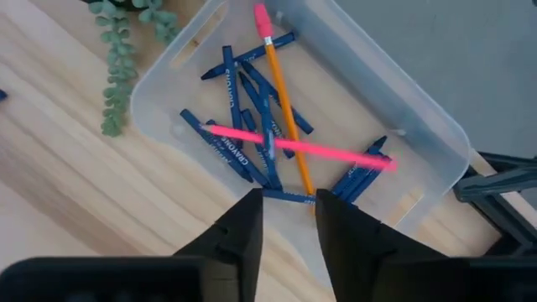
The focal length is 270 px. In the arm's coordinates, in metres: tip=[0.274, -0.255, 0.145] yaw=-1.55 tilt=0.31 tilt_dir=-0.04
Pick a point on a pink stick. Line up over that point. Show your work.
Pink stick: at (319, 150)
Going straight down, the gripper lands at: (275, 165)
Gap right in the picture ≈ 0.038 m
Gap up in the picture ≈ 0.013 m
Picture right, in the arm's axes = (cos(yaw), sin(yaw)) = (cos(-1.55), sin(-1.55)) = (0.021, -1.000)
Picture up, in the arm's axes = (-sin(yaw), cos(yaw)) = (1.000, 0.021)
Move = gap right · picture right + gap up · picture up = 0.038 · (0.021, -1.000) + 0.013 · (1.000, 0.021) = (0.014, -0.038) m
Goal = tip + move = (0.274, -0.255) + (0.014, -0.038) = (0.288, -0.293) m
Length of the move = √(0.014² + (-0.038)²) = 0.040 m
Already lined up (within 0.02 m)? 0.040 ≥ 0.02, so no
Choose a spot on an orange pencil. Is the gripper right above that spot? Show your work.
Orange pencil: at (285, 100)
Going straight down, the gripper lands at: (275, 165)
Gap right in the picture ≈ 0.007 m
Gap up in the picture ≈ 0.056 m
Picture right, in the arm's axes = (cos(yaw), sin(yaw)) = (cos(-1.55), sin(-1.55)) = (0.021, -1.000)
Picture up, in the arm's axes = (-sin(yaw), cos(yaw)) = (1.000, 0.021)
Move = gap right · picture right + gap up · picture up = 0.007 · (0.021, -1.000) + 0.056 · (1.000, 0.021) = (0.056, -0.006) m
Goal = tip + move = (0.274, -0.255) + (0.056, -0.006) = (0.330, -0.261) m
Length of the move = √(0.056² + (-0.006)²) = 0.056 m
Lined up (within 0.02 m)? 0.056 ≥ 0.02, so no
